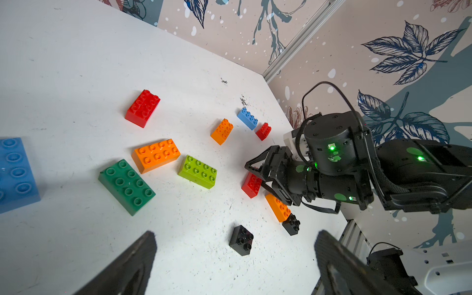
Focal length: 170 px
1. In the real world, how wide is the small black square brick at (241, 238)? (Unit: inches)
1.4
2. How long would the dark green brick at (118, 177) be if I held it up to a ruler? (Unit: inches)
2.4
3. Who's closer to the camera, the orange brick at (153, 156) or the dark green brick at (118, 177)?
dark green brick
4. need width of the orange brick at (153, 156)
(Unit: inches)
1.4
